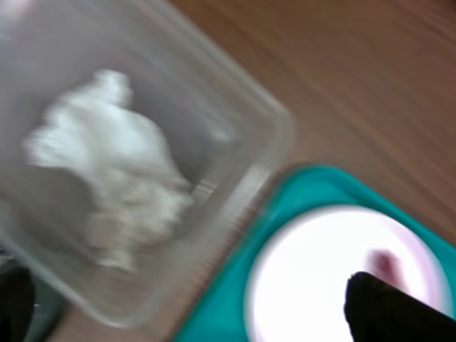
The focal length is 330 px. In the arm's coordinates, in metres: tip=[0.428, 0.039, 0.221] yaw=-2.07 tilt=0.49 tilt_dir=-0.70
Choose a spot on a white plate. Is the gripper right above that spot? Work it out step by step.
White plate: pixel (321, 248)
Going straight down, the gripper lands at: (166, 212)
Offset right in the image ≈ 0.150 m
Offset up in the image ≈ -0.037 m
Image right, in the arm's axes = (cos(yaw), sin(yaw)) = (cos(-2.07), sin(-2.07)) = (-0.479, -0.878)
Image up, in the arm's axes = (-sin(yaw), cos(yaw)) = (0.878, -0.479)
Move = offset right · image right + offset up · image up = 0.150 · (-0.479, -0.878) + (-0.037) · (0.878, -0.479) = (-0.104, -0.114) m
Target = tip + move = (0.428, 0.039) + (-0.104, -0.114) = (0.324, -0.075) m
Length of the move = √((-0.104)² + (-0.114)²) = 0.154 m
Lined up (within 0.02 m)? 0.154 ≥ 0.02, so no
